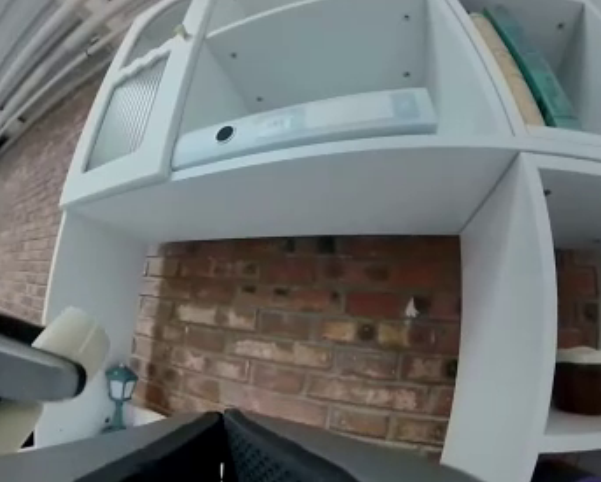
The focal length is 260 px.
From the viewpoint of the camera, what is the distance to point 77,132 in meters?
1.137

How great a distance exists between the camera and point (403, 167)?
0.309 m

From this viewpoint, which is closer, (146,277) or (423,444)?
(423,444)

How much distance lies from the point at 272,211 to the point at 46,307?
488 millimetres

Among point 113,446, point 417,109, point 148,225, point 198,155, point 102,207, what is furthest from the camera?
point 148,225

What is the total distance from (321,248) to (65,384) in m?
0.546

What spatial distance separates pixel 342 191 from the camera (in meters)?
0.372

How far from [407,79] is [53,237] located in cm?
148.2

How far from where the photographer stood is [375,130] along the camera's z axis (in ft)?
0.936

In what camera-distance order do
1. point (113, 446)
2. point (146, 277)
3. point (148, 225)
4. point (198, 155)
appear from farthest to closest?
point (146, 277)
point (148, 225)
point (198, 155)
point (113, 446)

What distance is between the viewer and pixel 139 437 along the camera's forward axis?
6.1 centimetres

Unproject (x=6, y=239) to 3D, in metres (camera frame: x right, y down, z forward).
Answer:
(-2.007, -0.089, 1.127)

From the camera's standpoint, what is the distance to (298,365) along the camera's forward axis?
0.539m

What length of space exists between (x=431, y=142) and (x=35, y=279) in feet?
5.152

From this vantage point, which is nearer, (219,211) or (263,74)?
(219,211)

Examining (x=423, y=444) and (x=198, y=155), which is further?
(x=423, y=444)

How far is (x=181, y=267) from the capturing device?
0.683m

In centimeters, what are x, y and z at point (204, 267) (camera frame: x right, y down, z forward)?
(-25.1, 6.7, 66.4)

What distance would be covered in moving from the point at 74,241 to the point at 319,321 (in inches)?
22.17

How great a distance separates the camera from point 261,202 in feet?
1.353

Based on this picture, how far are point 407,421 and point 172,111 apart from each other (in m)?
0.697

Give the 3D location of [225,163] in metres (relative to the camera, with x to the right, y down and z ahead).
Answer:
(-0.092, -0.100, 0.325)

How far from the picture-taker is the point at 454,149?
27.1cm
